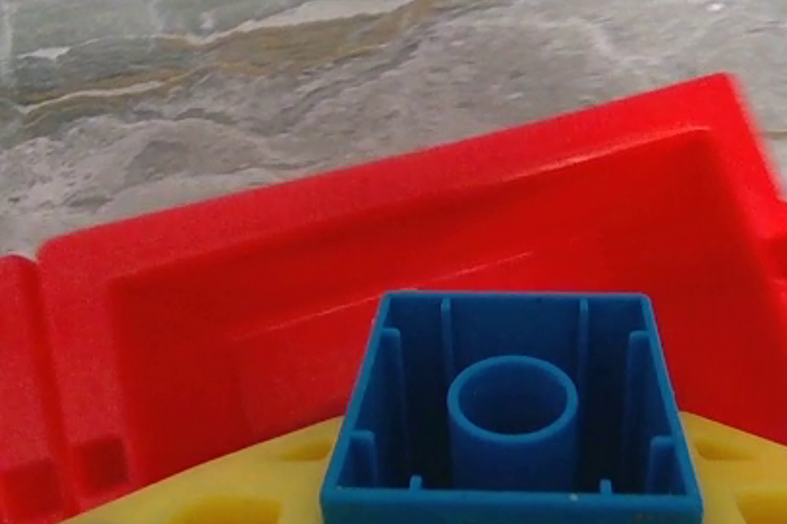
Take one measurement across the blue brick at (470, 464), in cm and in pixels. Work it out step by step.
Actual size: about 3.3 cm
Edge pixels: (329, 464), (693, 464)
Size in pixels = 693 - 329 = 364 px
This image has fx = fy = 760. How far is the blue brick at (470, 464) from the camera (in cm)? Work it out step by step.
Distance from the camera = focal length * actual size / size in pixels = 760 * 3.3 / 364 = 6.9 cm
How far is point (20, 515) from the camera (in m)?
0.103
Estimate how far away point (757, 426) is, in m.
0.141
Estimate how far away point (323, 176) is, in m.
0.123
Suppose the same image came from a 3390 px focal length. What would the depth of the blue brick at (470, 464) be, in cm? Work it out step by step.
Distance from the camera = focal length * actual size / size in pixels = 3390 * 3.3 / 364 = 30.7 cm
